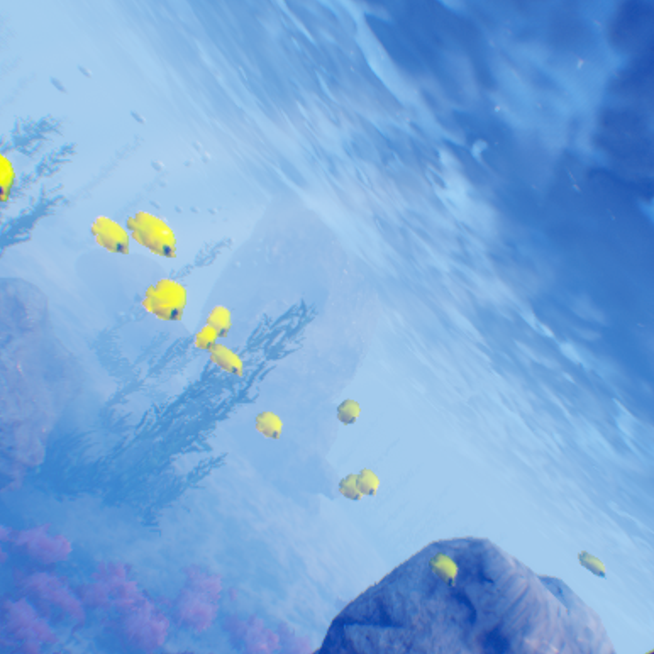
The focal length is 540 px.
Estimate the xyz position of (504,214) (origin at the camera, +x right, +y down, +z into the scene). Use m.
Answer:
(4.79, -2.96, 14.33)

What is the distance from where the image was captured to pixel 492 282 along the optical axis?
18.3m

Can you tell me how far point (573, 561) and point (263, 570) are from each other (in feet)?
160

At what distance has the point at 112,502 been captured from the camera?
17192 millimetres

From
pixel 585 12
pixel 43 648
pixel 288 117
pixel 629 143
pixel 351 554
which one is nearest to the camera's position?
pixel 585 12

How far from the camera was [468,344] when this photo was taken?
26.5 m

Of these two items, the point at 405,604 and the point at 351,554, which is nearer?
the point at 405,604

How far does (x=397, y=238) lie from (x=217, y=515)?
13.5 m

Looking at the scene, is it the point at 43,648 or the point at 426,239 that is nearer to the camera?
the point at 43,648

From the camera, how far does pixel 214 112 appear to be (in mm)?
35772

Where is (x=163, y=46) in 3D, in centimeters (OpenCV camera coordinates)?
(-912, -1593, 3382)

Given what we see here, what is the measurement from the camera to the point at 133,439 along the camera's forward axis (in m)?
20.7

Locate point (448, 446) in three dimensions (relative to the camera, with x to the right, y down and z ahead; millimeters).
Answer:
(16922, 16630, 72172)

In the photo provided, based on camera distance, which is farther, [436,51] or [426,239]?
[426,239]

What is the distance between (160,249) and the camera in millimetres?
8033

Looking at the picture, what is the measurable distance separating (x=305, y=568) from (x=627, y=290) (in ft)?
59.4

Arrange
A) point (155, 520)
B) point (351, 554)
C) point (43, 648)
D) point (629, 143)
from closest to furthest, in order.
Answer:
1. point (629, 143)
2. point (43, 648)
3. point (155, 520)
4. point (351, 554)

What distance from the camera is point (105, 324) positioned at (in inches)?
1177

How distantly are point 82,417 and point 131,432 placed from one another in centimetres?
229

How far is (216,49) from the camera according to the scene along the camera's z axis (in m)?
25.5

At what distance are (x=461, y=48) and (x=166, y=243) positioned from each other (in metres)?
7.28

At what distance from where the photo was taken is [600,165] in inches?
392

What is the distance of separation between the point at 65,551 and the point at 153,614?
2.67 m
